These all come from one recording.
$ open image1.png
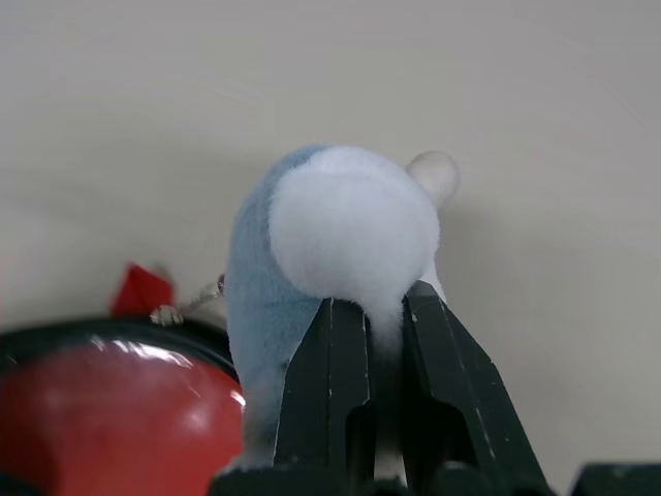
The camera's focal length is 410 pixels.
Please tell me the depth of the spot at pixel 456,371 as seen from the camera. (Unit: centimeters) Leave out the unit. 6.4
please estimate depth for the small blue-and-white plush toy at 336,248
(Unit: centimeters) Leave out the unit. 7.7
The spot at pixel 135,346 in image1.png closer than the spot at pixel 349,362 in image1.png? no
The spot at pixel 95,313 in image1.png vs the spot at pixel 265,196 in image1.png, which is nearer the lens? spot at pixel 265,196 in image1.png
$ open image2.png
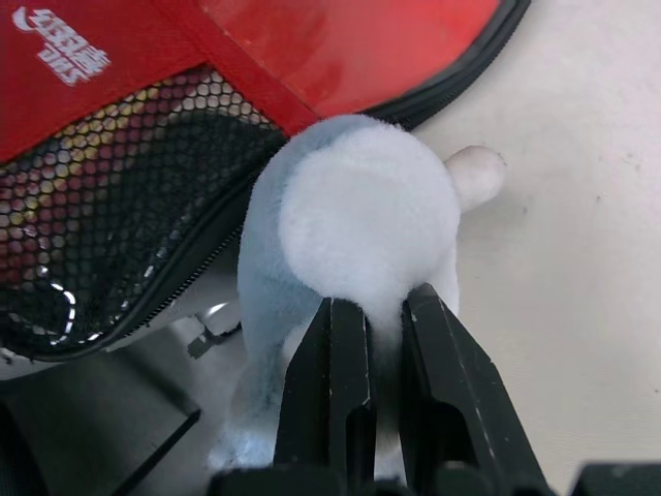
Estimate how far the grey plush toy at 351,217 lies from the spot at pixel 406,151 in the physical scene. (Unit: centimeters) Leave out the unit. 2.0
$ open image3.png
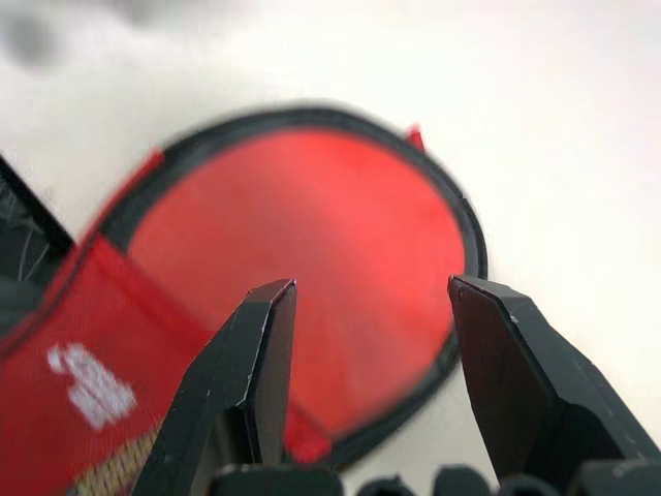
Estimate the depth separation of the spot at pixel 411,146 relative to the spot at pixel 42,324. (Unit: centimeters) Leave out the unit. 8.6
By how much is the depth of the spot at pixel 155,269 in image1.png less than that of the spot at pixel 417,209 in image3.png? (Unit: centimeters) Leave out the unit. 3.7
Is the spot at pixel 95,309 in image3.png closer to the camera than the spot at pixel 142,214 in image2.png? no
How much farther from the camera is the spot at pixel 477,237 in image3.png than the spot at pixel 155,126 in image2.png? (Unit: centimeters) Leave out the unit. 8.2
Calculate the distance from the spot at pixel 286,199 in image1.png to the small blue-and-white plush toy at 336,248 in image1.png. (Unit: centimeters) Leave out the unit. 1.5
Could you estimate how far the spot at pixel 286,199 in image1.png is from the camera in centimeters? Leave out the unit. 8.3
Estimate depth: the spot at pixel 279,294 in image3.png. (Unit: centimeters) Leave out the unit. 8.7
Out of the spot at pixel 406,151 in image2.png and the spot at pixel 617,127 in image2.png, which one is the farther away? spot at pixel 617,127 in image2.png
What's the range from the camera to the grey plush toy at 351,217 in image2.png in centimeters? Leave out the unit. 8.4
